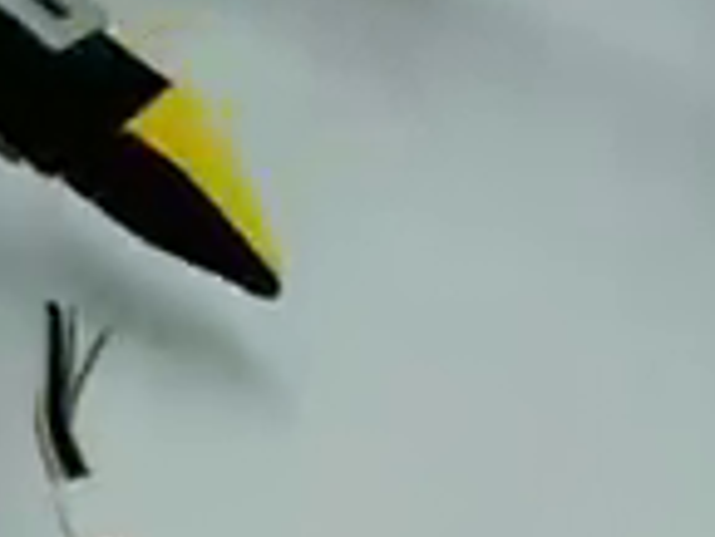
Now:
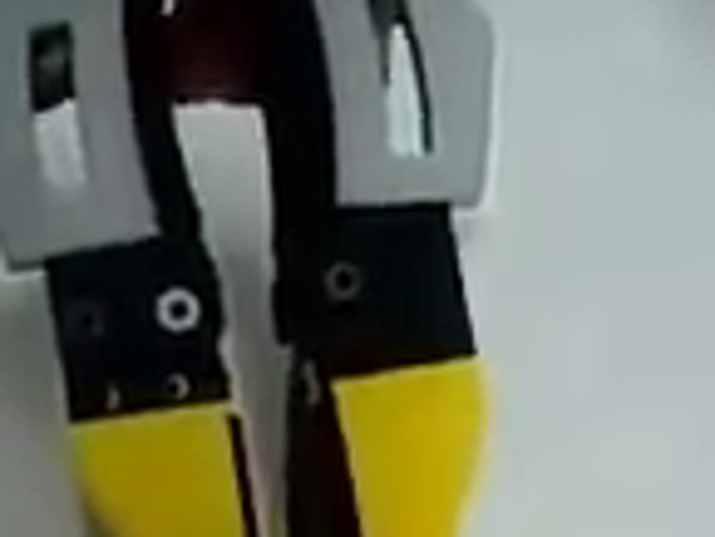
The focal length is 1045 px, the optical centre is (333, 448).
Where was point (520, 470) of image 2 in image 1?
[146, 388]
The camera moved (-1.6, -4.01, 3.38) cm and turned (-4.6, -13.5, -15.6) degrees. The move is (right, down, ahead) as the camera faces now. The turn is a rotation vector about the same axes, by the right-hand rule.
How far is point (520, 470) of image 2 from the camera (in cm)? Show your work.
In image 1: (146, 388)
Lens distortion: small
Without the rotation = (146, 388) rotated by (4.6, 13.5, 15.6) degrees = (425, 290)
Shift in y = 290 − 470 = -180 px
Pixels from centre = 290 − 448 = -158 px
Depth = (focal length × move down − pixels from centre × move ahead) ÷ shift = (1045 × (-4.01) − (-158) × 3.38) ÷ (-180) = (-4190.45 − (-534.04)) ÷ (-180) = -3656.41 ÷ (-180) = 20.3 cm
